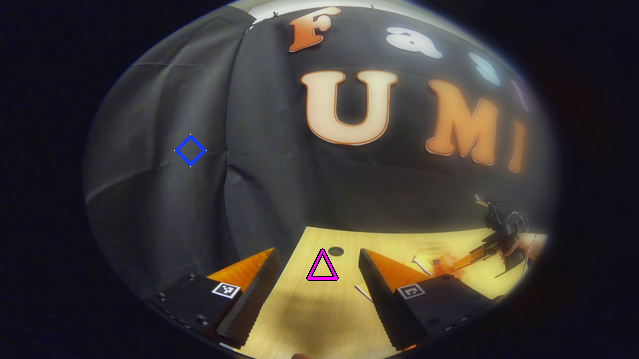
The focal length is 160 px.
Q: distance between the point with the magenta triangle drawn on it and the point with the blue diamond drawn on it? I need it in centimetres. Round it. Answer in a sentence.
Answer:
A straight line from the point with the magenta triangle drawn on it to the point with the blue diamond drawn on it would be 58cm long.
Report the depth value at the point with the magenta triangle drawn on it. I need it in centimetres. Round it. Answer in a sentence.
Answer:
The camera depth at the point with the magenta triangle drawn on it is 43cm.
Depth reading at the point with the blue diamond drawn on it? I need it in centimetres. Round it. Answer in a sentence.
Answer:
In this image, the depth of the point with the blue diamond drawn on it is roughly 37cm.
